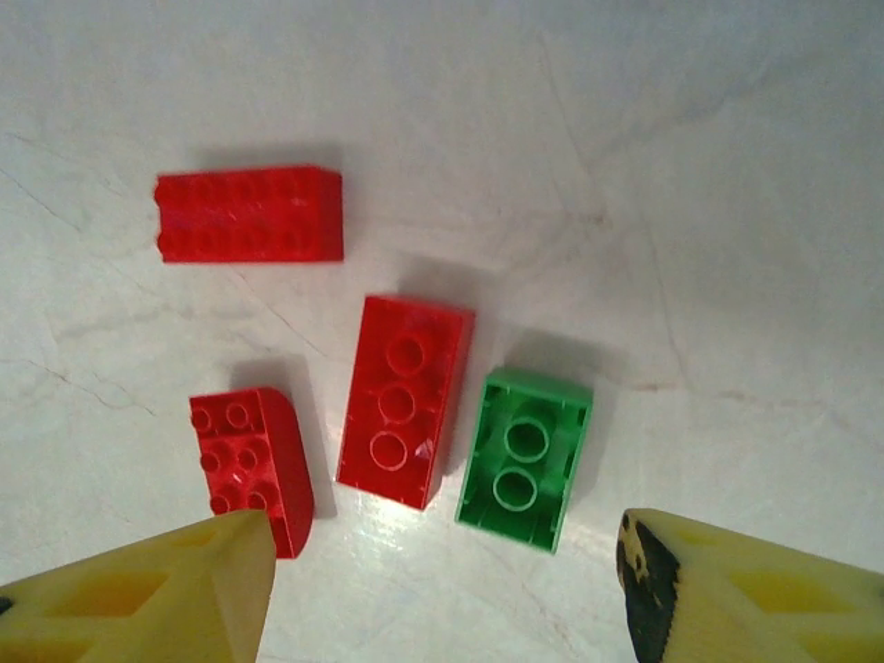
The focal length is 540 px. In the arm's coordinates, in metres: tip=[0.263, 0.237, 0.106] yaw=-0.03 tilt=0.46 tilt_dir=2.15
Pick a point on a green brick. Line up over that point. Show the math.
Green brick: pixel (532, 424)
Going straight down, the gripper lands at: (509, 431)
Gap right in the picture ≈ 0.007 m
Gap up in the picture ≈ 0.001 m
Picture right, in the arm's axes = (cos(yaw), sin(yaw)) = (cos(-0.03), sin(-0.03)) = (1.000, -0.030)
Picture up, in the arm's axes = (-sin(yaw), cos(yaw)) = (0.030, 1.000)
Move = gap right × picture right + gap up × picture up = 0.007 × (1.000, -0.030) + 0.001 × (0.030, 1.000) = (0.007, 0.001) m
Goal = tip + move = (0.263, 0.237) + (0.007, 0.001) = (0.270, 0.238) m
Length of the move = √(0.007² + 0.001²) = 0.007 m
Lined up before the move (within 0.02 m)? 0.007 < 0.02, so yes
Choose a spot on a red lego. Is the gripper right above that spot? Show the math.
Red lego: pixel (412, 351)
Going straight down, the gripper lands at: (509, 431)
Gap right in the picture ≈ -0.031 m
Gap up in the picture ≈ 0.023 m
Picture right, in the arm's axes = (cos(yaw), sin(yaw)) = (cos(-0.03), sin(-0.03)) = (1.000, -0.030)
Picture up, in the arm's axes = (-sin(yaw), cos(yaw)) = (0.030, 1.000)
Move = gap right × picture right + gap up × picture up = -0.031 × (1.000, -0.030) + 0.023 × (0.030, 1.000) = (-0.030, 0.024) m
Goal = tip + move = (0.263, 0.237) + (-0.030, 0.024) = (0.233, 0.261) m
Length of the move = √((-0.030)² + 0.024²) = 0.038 m
Lined up (within 0.02 m)? 0.038 ≥ 0.02, so no
